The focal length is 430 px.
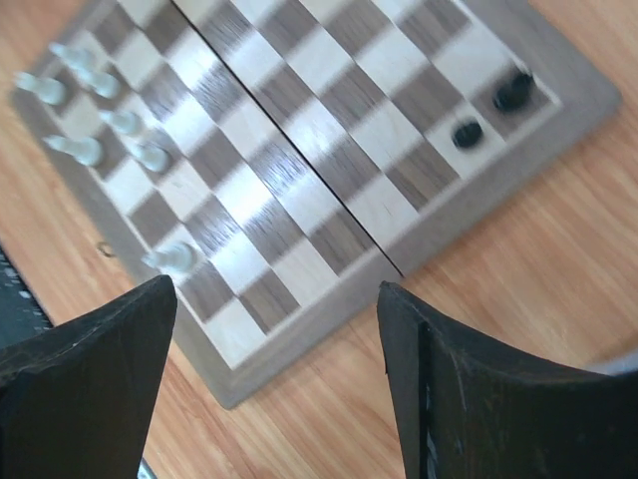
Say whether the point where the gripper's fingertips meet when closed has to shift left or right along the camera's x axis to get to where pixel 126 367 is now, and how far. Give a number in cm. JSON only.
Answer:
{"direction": "left", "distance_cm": 3.3}

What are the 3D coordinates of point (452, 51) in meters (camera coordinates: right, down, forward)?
(0.073, -0.104, 0.240)

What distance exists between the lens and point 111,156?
0.943 ft

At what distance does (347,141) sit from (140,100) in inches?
5.74

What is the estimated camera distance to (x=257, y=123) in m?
0.264

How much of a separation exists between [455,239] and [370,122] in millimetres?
82

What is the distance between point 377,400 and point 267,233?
5.02 inches

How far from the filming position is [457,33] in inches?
9.40

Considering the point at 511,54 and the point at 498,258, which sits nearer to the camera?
the point at 511,54

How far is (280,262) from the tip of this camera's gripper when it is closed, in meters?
0.113

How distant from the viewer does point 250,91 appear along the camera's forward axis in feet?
0.867

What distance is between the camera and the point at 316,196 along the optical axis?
0.256 metres

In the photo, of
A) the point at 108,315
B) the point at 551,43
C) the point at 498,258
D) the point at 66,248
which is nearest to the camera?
the point at 108,315

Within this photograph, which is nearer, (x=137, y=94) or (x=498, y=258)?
(x=498, y=258)

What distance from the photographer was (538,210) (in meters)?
0.255

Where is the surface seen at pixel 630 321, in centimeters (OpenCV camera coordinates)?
(17.1, 4.5, 24.6)

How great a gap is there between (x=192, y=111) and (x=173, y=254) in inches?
3.70

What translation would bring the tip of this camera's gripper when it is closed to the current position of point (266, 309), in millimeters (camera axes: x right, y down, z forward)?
(-17, 26, 116)

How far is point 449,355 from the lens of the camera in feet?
0.271

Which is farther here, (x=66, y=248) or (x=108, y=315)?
(x=66, y=248)

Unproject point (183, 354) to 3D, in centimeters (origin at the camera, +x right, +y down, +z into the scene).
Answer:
(-9.8, 8.4, 30.5)

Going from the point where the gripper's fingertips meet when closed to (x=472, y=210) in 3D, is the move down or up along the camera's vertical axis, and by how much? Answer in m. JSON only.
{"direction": "up", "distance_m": 0.033}

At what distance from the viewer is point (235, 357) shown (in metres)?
0.269

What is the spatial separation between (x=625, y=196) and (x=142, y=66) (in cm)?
30.5

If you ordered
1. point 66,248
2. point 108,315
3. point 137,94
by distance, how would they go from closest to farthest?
point 108,315 < point 137,94 < point 66,248

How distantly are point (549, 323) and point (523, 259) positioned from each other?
0.129 ft

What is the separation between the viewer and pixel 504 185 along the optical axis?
23.4 cm
